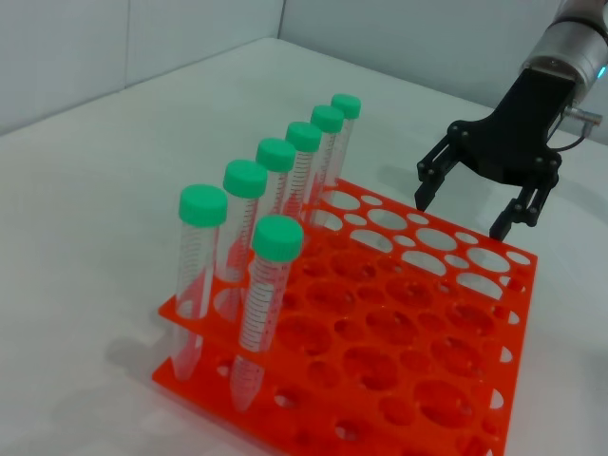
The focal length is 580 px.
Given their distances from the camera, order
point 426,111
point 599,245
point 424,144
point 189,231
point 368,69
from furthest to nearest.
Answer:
point 368,69, point 426,111, point 424,144, point 599,245, point 189,231

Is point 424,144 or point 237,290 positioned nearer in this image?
point 237,290

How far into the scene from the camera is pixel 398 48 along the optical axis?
876 mm

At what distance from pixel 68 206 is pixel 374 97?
0.48 m

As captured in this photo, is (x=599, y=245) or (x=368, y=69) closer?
(x=599, y=245)

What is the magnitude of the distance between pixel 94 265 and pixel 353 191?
0.19 metres

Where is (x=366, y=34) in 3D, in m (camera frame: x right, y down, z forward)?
(0.104, -0.298, 0.883)

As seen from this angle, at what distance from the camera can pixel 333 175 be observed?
0.42m

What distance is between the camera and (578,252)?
1.764 ft

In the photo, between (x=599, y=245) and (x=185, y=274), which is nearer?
(x=185, y=274)

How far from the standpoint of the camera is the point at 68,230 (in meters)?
0.41

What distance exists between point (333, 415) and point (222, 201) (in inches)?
5.18

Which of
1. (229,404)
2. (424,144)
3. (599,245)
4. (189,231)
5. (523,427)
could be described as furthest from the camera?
(424,144)

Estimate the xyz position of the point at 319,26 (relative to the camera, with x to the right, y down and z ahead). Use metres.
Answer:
(0.035, -0.318, 0.903)

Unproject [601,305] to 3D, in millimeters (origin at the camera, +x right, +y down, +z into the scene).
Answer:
(245, 60, 470)

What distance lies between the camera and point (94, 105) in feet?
1.90

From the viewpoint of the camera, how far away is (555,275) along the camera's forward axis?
0.49 m

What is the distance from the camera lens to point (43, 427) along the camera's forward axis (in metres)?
0.28

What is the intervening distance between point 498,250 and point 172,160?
288 mm

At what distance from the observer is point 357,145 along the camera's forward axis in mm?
637

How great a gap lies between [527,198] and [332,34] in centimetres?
55.9

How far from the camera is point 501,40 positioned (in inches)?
32.26

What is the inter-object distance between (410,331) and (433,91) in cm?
63.2
